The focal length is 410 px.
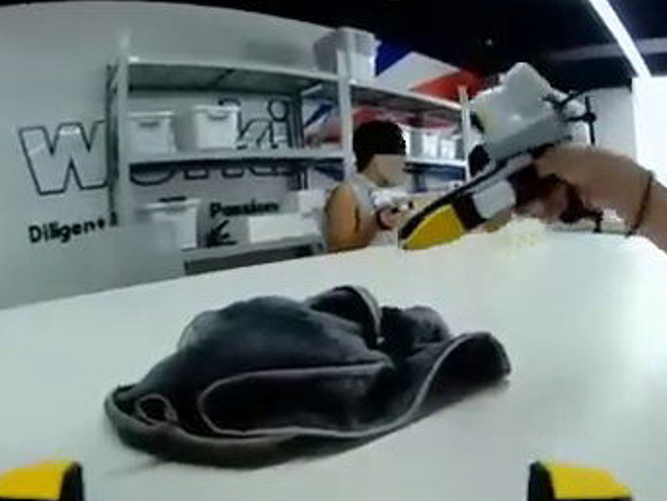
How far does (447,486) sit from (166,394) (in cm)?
21.5

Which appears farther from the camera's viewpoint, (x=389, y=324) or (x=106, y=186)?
(x=106, y=186)

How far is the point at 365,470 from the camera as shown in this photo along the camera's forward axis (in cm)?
24.8

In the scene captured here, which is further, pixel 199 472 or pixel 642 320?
pixel 642 320

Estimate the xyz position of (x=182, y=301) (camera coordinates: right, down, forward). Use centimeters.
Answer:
(-30.7, 10.0, 79.2)

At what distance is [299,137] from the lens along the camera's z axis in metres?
3.27

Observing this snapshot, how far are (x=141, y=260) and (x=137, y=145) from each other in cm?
68.3

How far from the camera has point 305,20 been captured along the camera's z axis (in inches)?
131.10

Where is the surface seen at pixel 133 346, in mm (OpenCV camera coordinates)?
(-280, 130, 516)

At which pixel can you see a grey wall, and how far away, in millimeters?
[4, 164], 1825 millimeters

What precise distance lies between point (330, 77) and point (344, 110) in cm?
27.4

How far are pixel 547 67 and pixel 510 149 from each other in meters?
6.14

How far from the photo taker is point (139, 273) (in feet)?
7.30

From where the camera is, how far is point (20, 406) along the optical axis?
31.6 centimetres

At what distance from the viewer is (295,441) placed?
289mm

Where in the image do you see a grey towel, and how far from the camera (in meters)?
(307,379), 0.286 meters

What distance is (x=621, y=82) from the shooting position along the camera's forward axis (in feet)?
15.53

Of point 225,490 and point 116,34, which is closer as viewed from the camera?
point 225,490

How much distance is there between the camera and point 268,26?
307.9 cm
